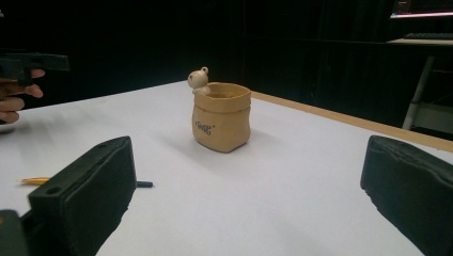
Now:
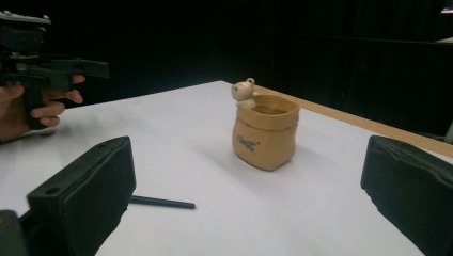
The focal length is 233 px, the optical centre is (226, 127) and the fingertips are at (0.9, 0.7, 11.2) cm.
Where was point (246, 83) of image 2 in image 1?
[200, 71]
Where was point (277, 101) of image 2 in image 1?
[232, 89]
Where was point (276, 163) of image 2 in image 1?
[232, 145]
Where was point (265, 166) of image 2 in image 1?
[222, 149]
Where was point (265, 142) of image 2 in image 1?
[219, 124]
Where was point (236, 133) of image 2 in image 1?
[195, 120]
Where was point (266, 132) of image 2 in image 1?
[220, 115]
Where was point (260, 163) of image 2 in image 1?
[217, 146]
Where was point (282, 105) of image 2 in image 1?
[237, 92]
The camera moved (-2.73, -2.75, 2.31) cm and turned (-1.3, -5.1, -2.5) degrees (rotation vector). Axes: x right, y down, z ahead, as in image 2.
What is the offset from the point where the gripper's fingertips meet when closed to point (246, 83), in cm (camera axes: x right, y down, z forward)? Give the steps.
Match in image 1: (200, 71)
Lens distortion: small
With the camera's turn undone = (200, 71) rotated by (1.3, 5.1, 2.5) degrees = (223, 65)
Disparity in x = 223 - 246 = -23 px
Pixels from centre = 223 - 226 = -3 px
Depth = (focal length * move right - pixels from centre * move ahead) / disparity = (233 * (-2.73) - (-3) * 2.31) / (-23) = (-636.09 - (-6.93)) / (-23) = -629.16 / (-23) = 27.4 cm
Right of the camera = (x - centre x) * depth / focal length = (246 - 226) * 27.4 / 233 = 2.4 cm
Down from the camera = (y - centre y) * depth / focal length = (83 - 127) * 27.4 / 233 = -5.2 cm
From the fingertips = (right, down, depth) - fingertips = (2.4, -5.2, 27.4) - (0.9, 0.7, 11.2) = (1.5, -5.9, 16.2) cm
If I closed now, would that point be between the fingertips? no
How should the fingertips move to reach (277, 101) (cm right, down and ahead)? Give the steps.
Match in image 1: (232, 89)
Lens distortion: small
With the camera's turn undone = (232, 89) rotated by (1.3, 5.1, 2.5) degrees = (255, 84)
Disparity in x = 255 - 277 = -22 px
Pixels from centre = 255 - 226 = 29 px
Depth = (focal length * move right - pixels from centre * move ahead) / disparity = (233 * (-2.73) - 29 * 2.31) / (-22) = (-636.09 - 66.99) / (-22) = -703.08 / (-22) = 32.0 cm
Right of the camera = (x - centre x) * depth / focal length = (277 - 226) * 32.0 / 233 = 7.0 cm
Down from the camera = (y - centre y) * depth / focal length = (101 - 127) * 32.0 / 233 = -3.6 cm
From the fingertips = (right, down, depth) - fingertips = (7.0, -3.6, 32.0) - (0.9, 0.7, 11.2) = (6.1, -4.3, 20.8) cm
If I closed now, would that point be between the fingertips? no
